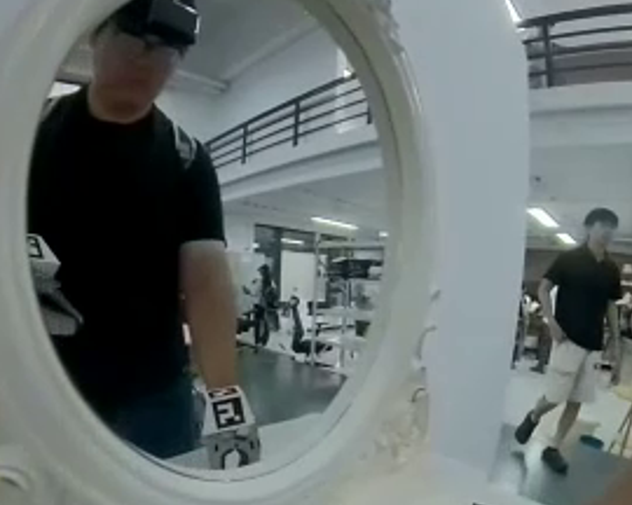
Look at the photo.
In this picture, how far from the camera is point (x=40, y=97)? 207 mm.
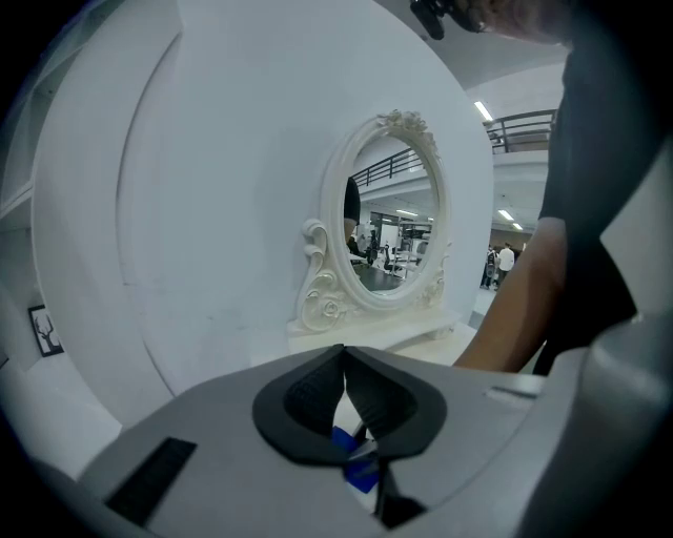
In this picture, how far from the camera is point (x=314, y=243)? 405 mm.
